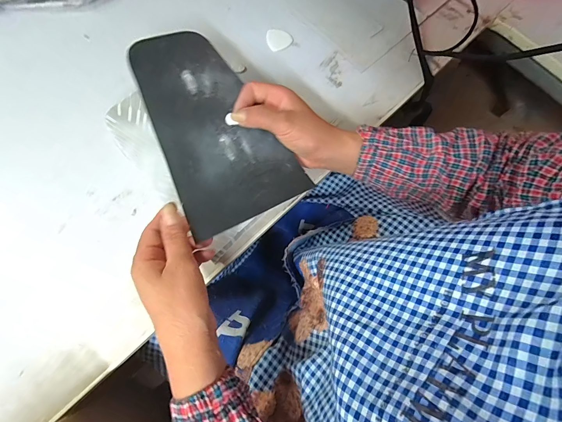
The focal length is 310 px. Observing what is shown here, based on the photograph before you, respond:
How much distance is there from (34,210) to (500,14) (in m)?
0.796

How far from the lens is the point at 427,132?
1.134 ft

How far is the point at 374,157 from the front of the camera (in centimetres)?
34.5

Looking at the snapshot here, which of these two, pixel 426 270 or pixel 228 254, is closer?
pixel 426 270

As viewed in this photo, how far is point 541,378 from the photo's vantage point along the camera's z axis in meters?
0.156

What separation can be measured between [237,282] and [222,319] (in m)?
0.094

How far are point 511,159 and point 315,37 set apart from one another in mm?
350

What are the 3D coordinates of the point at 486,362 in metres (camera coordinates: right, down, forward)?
(0.121, 0.089, 0.182)

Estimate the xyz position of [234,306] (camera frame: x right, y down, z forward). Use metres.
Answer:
(-0.067, 0.139, 0.450)

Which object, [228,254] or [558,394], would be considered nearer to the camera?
[558,394]

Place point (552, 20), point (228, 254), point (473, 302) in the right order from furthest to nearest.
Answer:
point (552, 20) → point (228, 254) → point (473, 302)

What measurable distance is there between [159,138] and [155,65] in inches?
3.62

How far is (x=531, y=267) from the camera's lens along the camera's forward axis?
0.624 ft

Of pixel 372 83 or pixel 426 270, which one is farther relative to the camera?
pixel 372 83

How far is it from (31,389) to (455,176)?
0.524 m

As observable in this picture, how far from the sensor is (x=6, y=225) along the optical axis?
16.37 inches

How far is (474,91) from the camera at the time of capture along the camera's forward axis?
3.766 feet

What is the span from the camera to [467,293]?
214 millimetres

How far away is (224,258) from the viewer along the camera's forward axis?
0.398 m

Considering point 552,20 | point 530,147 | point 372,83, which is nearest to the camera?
point 530,147

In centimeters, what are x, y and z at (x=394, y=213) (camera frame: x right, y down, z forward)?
(16.1, 0.4, 43.9)

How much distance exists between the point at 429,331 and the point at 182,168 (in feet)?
0.845

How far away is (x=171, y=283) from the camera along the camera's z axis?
0.839ft
